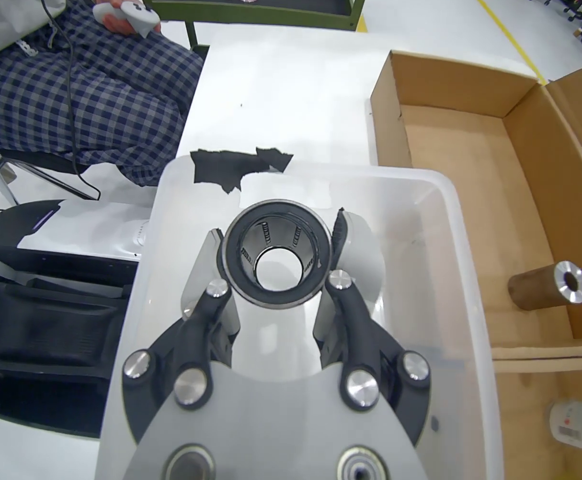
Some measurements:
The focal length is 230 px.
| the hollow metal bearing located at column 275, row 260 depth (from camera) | 231 mm |
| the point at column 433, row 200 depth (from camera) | 161 mm |
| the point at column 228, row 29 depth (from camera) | 358 mm |
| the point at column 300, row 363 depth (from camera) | 203 mm |
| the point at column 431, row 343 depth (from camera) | 156 mm |
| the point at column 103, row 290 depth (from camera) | 546 mm |
